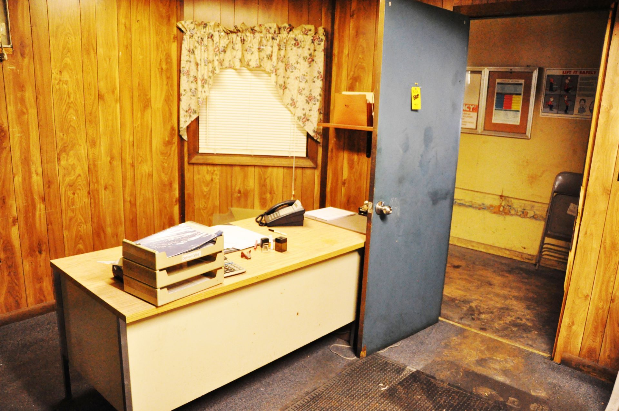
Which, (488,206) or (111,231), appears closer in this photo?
(111,231)

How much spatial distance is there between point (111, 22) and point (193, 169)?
4.09 feet

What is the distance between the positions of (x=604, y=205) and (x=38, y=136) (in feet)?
11.7

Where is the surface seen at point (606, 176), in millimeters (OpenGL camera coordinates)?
(1692, 167, -2676)

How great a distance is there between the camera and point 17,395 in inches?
97.2

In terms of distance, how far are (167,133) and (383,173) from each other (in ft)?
6.38

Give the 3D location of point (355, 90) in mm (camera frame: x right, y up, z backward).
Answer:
(370, 922, -3758)

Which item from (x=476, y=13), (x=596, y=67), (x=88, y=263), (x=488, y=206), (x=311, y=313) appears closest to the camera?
(x=88, y=263)

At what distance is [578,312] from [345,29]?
103 inches

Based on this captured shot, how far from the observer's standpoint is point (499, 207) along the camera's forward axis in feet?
16.4

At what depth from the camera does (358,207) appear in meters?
3.93

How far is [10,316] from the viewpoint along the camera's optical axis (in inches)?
125

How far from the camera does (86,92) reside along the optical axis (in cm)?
330

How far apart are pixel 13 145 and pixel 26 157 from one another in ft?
0.37

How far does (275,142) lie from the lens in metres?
4.05

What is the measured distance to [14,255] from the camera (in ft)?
10.4

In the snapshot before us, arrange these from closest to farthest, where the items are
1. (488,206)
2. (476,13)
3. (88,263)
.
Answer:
(88,263) → (476,13) → (488,206)

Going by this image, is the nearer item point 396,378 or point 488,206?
point 396,378

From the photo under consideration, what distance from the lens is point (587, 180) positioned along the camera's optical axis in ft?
8.99

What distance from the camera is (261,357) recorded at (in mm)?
2471

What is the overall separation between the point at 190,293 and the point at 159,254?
27cm

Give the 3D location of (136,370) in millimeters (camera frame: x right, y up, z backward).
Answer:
(-709, -674, -1924)

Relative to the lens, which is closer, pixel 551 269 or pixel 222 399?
pixel 222 399
